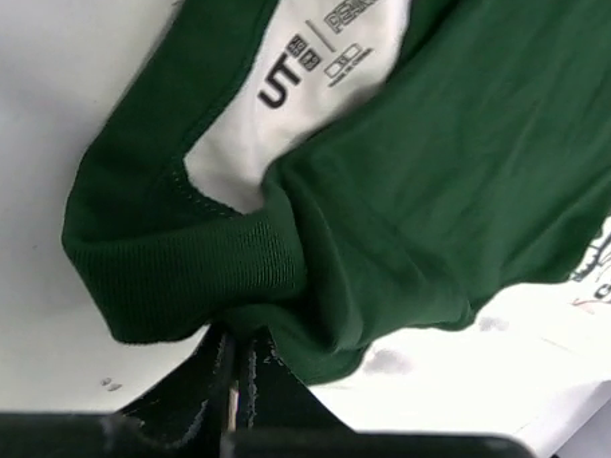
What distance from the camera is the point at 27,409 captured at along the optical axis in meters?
0.163

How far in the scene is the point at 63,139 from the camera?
0.407 ft

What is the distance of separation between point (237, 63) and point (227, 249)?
0.156ft

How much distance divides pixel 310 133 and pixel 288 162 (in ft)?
0.039

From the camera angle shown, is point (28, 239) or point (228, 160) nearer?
point (28, 239)

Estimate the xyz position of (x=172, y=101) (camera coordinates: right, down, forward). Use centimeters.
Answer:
(-3.4, -3.2, 13.2)

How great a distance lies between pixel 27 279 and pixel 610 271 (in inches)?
14.75

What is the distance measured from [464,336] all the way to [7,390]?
0.821ft

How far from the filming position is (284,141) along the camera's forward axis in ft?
0.538

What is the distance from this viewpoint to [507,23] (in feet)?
0.627

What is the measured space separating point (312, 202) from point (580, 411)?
62.7 cm

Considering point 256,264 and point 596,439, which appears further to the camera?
point 596,439

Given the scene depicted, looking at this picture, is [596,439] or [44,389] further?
[596,439]

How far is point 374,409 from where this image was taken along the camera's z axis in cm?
31.0

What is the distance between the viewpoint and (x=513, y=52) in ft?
0.660

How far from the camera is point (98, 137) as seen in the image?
0.424 feet

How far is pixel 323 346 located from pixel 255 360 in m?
0.062

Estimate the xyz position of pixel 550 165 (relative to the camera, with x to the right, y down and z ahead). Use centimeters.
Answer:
(11.4, -2.9, 25.6)

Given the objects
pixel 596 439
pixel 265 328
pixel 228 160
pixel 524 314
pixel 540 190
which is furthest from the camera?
pixel 596 439

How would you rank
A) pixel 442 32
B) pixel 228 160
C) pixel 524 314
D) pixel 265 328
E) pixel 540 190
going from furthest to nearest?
pixel 524 314, pixel 540 190, pixel 442 32, pixel 228 160, pixel 265 328

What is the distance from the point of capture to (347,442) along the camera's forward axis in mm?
32

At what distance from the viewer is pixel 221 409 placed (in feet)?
0.262

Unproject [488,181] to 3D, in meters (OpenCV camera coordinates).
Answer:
(0.078, -0.020, 0.232)
